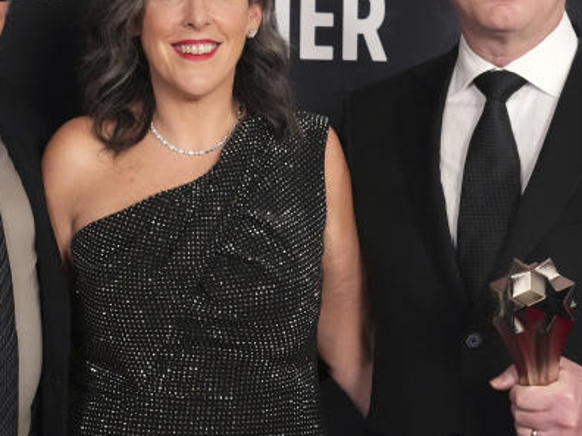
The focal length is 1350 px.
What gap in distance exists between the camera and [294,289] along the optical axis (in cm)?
213

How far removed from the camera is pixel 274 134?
2.24 metres

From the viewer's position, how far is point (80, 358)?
7.11ft

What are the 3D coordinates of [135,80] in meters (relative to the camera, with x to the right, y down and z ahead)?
(-0.27, -0.24, 2.29)

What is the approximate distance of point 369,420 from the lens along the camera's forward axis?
2.17 m

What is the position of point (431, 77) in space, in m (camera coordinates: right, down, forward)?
(0.24, -0.24, 2.30)

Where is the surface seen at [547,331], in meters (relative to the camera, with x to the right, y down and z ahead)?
(0.33, 0.15, 1.78)

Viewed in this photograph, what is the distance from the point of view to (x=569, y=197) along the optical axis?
6.68 feet

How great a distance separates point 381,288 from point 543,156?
1.06ft

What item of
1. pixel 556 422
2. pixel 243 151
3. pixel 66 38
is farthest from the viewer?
pixel 66 38

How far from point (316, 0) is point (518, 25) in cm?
83

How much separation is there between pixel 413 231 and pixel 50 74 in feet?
3.28

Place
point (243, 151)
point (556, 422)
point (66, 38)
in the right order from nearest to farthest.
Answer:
1. point (556, 422)
2. point (243, 151)
3. point (66, 38)

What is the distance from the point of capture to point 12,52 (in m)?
2.75

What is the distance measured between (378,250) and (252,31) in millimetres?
434

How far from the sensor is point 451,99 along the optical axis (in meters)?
2.22

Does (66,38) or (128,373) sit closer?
(128,373)

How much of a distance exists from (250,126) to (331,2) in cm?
75

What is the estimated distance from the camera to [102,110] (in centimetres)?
225

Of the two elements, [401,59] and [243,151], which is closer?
[243,151]

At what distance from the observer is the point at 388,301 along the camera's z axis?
2.14 m

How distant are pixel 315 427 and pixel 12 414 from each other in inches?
19.2
